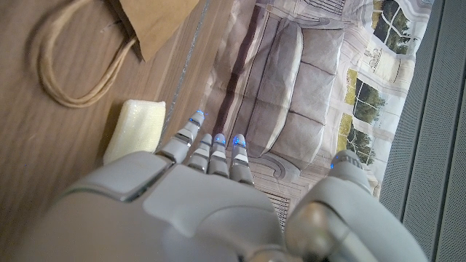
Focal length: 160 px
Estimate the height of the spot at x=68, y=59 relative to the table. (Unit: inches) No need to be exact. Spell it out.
zero inches

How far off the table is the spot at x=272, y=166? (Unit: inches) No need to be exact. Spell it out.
thirteen inches

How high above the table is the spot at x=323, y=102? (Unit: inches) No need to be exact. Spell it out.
seventeen inches

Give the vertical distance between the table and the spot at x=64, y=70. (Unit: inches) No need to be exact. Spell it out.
zero inches

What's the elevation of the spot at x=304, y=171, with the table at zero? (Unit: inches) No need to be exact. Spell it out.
eighteen inches

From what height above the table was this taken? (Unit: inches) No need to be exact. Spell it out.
five inches

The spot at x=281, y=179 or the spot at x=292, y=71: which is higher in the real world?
the spot at x=281, y=179

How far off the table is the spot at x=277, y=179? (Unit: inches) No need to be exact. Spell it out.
fourteen inches

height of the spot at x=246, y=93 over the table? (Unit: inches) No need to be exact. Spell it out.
six inches

